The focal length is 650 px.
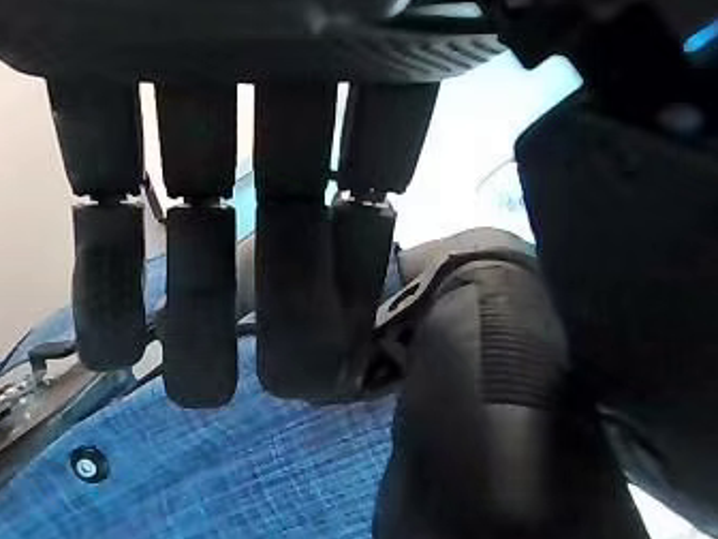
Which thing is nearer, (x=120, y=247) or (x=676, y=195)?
(x=676, y=195)

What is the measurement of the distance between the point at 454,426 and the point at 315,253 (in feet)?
0.152

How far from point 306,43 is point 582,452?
0.059 m

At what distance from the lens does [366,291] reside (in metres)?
0.127

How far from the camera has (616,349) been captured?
0.080 meters

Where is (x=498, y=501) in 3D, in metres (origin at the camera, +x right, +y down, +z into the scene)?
(0.015, 0.025, 0.071)

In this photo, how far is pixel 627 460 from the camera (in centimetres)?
8.7

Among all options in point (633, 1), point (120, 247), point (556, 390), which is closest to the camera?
point (633, 1)

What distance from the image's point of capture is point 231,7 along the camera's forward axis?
65mm

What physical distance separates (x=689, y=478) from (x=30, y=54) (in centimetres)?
9.2

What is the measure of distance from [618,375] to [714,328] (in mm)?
15

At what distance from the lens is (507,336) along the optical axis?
103 millimetres

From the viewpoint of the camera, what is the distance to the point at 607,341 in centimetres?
8.1

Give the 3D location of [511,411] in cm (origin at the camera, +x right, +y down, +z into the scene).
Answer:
(1.9, 1.8, 8.6)

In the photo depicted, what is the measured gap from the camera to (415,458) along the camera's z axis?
0.277 feet

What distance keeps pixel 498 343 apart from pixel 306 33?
0.054m

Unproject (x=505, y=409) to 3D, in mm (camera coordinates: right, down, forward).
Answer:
(18, 18, 86)

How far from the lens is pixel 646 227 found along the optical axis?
0.070 m

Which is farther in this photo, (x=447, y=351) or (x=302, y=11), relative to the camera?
(x=447, y=351)

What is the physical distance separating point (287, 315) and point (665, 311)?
0.064 metres

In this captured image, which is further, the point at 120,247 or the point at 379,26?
the point at 120,247

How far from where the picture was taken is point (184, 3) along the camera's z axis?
0.207 feet

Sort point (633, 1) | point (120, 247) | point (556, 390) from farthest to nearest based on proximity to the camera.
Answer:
point (120, 247) → point (556, 390) → point (633, 1)
